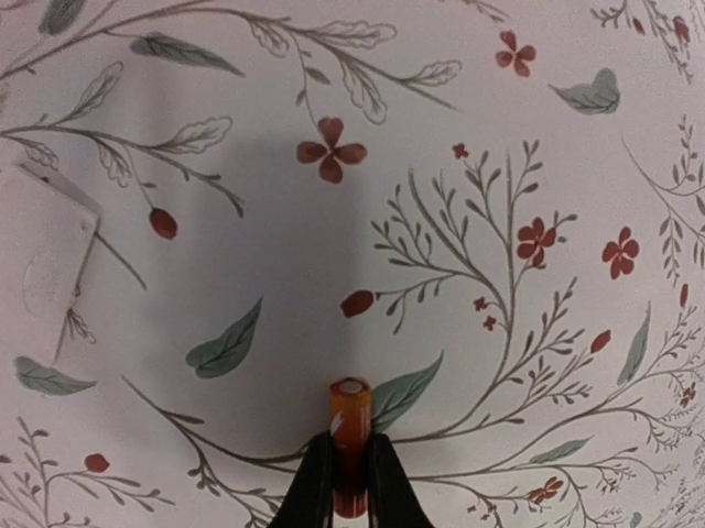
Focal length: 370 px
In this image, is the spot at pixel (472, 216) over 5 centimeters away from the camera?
Yep.
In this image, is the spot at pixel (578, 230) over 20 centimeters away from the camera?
Nope.
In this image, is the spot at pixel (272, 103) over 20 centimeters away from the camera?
Nope.
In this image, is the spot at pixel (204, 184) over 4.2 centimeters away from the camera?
Yep.
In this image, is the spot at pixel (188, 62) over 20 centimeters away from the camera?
Nope.
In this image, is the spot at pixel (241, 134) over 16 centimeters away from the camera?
Nope.
